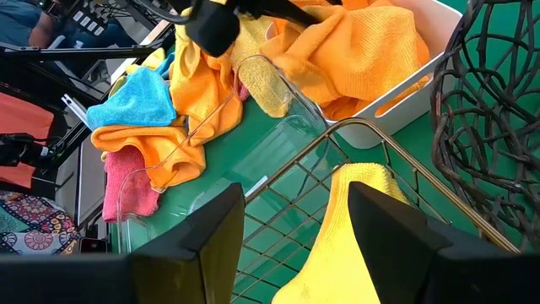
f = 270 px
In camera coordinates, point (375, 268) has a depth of 8.4cm.
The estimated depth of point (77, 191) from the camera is 271.6cm.
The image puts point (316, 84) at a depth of 24.5cm.
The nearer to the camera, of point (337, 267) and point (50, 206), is point (337, 267).
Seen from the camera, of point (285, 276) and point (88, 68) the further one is point (88, 68).
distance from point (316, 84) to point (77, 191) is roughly 319.4cm
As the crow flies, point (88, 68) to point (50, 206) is 134.3cm.
